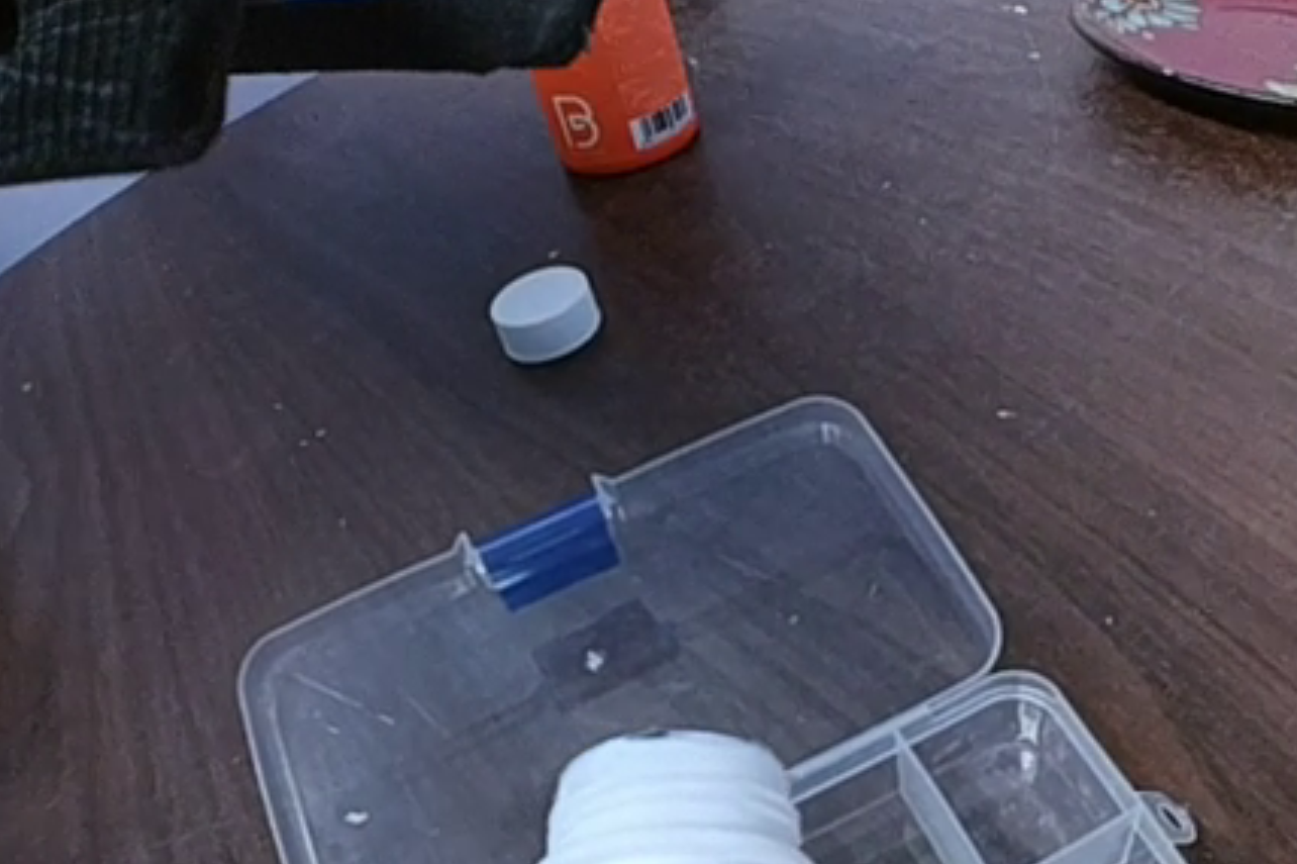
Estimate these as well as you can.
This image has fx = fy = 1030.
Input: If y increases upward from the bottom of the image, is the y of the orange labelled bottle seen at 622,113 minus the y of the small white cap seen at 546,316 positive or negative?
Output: positive
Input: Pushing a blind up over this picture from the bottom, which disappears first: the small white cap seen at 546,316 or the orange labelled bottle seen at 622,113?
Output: the small white cap
